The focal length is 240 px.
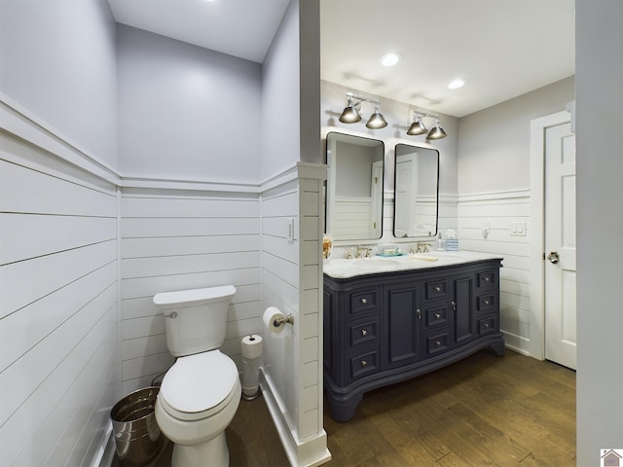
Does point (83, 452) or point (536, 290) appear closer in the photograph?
point (83, 452)

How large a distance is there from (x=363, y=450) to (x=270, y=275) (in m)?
1.11

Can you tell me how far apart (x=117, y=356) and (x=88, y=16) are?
178 centimetres

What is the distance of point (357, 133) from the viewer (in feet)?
7.17

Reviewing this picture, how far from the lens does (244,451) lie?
1295 mm

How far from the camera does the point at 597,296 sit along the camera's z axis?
55 centimetres

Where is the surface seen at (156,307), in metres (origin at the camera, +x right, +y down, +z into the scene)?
(-1.02, 0.49, 1.58)

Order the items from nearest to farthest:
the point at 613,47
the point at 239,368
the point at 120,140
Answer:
1. the point at 613,47
2. the point at 120,140
3. the point at 239,368

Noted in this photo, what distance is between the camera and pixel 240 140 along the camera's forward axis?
177 centimetres

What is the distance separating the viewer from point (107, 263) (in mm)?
1325

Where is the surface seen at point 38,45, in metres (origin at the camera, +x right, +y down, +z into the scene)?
(-0.85, -0.59, 0.75)

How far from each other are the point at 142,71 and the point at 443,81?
2.34 meters

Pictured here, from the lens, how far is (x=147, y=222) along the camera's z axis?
1.56 meters

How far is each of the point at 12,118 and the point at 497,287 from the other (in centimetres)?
308

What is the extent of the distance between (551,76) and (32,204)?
11.2 feet

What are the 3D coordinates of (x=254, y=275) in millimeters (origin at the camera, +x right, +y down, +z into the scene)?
(-434, 323, 1839)

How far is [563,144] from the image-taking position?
6.72 ft

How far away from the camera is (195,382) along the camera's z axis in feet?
3.84

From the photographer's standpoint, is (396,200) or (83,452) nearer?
(83,452)

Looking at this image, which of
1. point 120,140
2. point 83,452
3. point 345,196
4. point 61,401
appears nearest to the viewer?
point 61,401

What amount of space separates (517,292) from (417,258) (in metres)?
1.17

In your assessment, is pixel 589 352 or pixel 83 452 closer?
pixel 589 352

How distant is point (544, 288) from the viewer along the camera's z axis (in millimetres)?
2191
